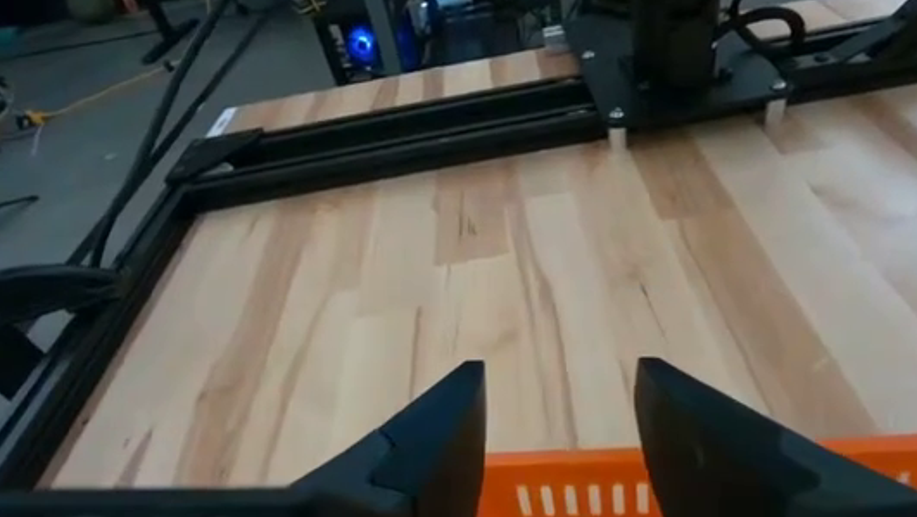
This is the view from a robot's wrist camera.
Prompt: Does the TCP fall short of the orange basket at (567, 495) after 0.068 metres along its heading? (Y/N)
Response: N.

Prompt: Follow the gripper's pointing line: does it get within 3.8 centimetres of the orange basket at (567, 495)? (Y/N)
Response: N.

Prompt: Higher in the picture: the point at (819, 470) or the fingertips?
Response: The fingertips.

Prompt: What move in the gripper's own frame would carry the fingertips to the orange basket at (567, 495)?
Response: Right by 0.005 metres / down by 0.060 metres / forward by 0.038 metres.

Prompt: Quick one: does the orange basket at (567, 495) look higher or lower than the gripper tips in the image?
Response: Lower.

